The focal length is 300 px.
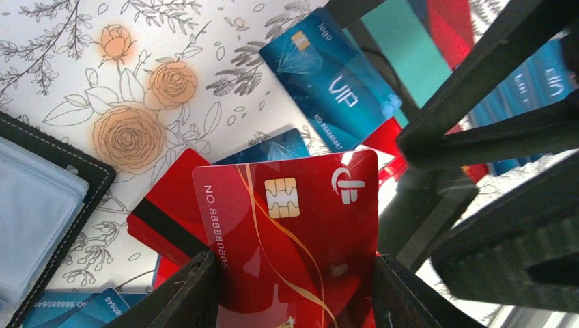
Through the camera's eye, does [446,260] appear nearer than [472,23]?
Yes

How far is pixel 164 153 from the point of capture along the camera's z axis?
6.84 inches

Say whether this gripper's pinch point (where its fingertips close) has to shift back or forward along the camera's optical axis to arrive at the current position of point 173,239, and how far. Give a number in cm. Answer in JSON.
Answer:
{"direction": "forward", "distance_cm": 7.0}

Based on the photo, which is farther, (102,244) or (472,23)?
(472,23)

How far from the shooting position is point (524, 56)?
0.271 ft

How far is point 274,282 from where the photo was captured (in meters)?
0.085

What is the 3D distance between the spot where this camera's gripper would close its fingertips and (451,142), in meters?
0.068

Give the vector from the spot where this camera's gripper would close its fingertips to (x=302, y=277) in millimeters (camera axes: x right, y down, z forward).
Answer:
(2, -2, -11)

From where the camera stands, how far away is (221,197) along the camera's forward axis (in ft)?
0.271

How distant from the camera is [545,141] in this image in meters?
0.095

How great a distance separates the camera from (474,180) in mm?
212

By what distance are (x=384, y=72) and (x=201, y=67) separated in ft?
0.391

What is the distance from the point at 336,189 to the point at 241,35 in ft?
0.474

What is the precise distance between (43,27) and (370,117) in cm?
19.9

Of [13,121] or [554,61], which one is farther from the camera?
[554,61]

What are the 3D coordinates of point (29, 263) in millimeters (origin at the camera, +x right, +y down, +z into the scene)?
(-132, 51, 148)

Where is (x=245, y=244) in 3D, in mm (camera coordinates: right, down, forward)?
(-13, 23, 84)

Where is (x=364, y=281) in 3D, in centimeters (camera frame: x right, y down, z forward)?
(2.2, 3.5, 8.7)

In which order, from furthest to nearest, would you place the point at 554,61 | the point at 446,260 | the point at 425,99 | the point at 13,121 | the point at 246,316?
the point at 554,61 → the point at 425,99 → the point at 13,121 → the point at 246,316 → the point at 446,260

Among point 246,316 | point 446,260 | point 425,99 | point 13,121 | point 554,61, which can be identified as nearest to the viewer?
point 446,260

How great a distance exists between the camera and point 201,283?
0.238 ft

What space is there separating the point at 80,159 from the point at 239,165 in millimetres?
132

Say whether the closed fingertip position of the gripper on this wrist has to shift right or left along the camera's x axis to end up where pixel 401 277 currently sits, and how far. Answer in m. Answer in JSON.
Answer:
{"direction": "right", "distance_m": 0.025}

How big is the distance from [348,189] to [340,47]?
143 mm

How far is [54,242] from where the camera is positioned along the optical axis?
150mm

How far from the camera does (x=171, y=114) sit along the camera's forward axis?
6.90 inches

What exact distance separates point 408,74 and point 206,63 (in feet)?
0.440
